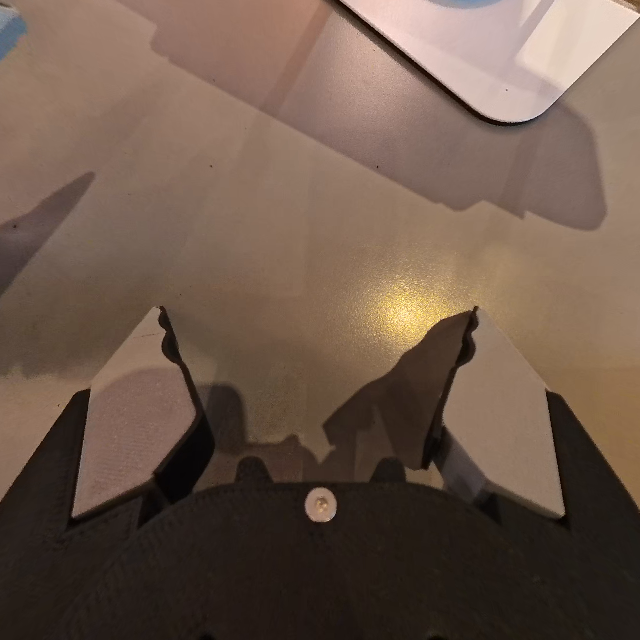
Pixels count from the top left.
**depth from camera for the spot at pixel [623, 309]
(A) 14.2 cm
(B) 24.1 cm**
(A)

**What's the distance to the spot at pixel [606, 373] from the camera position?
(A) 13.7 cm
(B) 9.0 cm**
(A)

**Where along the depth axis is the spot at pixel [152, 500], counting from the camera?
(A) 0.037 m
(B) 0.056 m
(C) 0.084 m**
(B)

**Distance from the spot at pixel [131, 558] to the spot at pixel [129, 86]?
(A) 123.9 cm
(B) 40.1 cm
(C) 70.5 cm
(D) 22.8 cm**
(D)

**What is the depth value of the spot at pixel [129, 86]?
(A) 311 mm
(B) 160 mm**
(B)

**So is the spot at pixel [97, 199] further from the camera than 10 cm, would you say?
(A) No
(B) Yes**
(B)

